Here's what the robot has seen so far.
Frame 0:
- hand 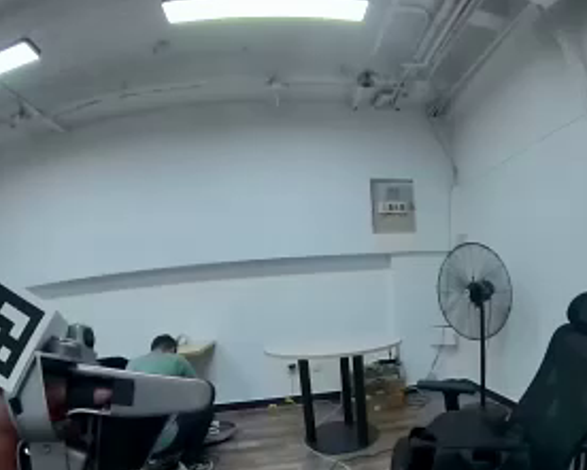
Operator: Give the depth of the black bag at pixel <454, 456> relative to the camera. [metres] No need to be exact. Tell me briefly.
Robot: Looks like 0.5m.
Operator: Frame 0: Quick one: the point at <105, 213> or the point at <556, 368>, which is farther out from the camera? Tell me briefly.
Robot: Farther: the point at <105, 213>
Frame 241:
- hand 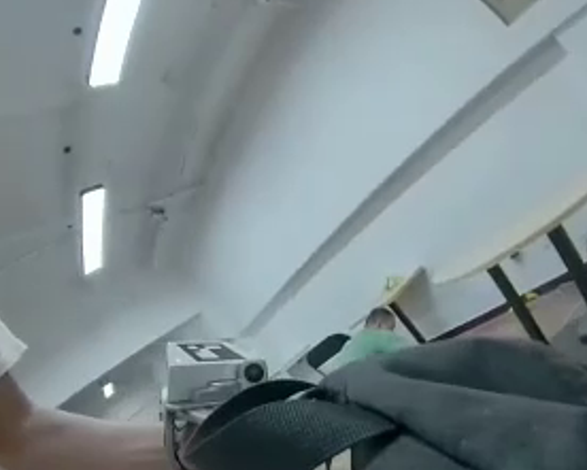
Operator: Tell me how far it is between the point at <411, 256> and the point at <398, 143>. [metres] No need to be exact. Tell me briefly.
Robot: About 0.9m, straight-line.
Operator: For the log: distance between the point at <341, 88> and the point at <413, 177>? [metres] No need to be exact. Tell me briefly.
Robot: Estimated: 0.9m.
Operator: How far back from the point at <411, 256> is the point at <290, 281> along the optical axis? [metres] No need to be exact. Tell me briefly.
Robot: Just about 1.1m.
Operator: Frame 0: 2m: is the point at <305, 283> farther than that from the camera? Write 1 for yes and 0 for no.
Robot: 1
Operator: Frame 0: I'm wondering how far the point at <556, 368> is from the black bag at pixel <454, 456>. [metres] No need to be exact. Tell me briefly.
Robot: About 0.7m.
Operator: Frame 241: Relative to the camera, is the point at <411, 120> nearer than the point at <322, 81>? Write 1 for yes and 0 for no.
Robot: 1
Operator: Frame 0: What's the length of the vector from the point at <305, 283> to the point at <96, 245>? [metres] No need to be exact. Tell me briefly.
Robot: Around 2.1m.
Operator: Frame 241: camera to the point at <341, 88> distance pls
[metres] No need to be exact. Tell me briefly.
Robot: Approximately 2.5m.
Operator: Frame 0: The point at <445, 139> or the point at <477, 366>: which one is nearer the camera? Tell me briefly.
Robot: Going with the point at <477, 366>.
